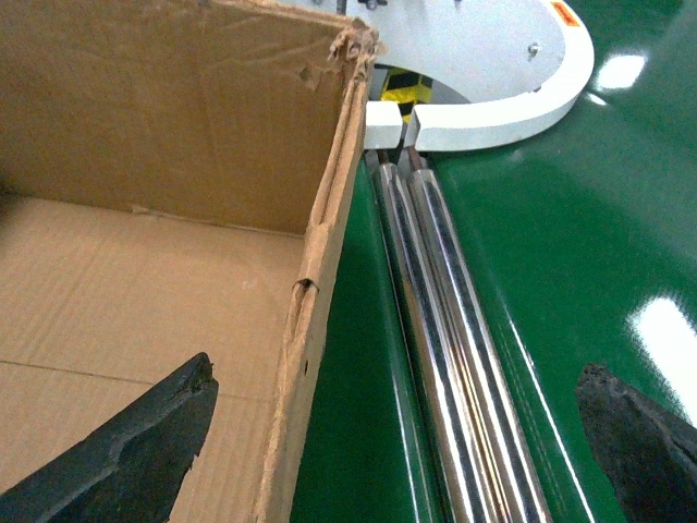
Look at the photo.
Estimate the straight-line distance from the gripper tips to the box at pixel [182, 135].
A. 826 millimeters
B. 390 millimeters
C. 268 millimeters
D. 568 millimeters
C

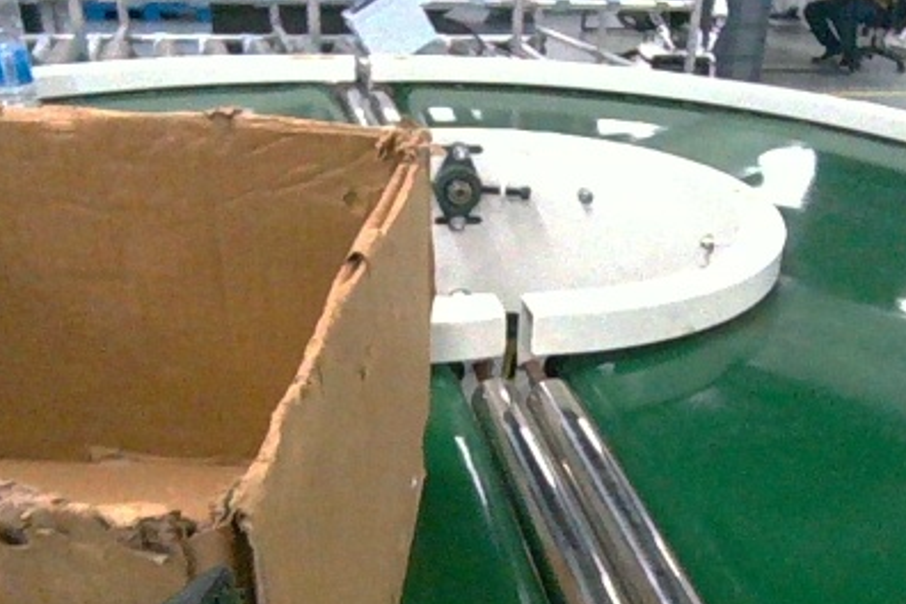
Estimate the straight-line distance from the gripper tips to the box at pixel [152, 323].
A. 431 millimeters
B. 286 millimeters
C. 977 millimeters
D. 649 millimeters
A

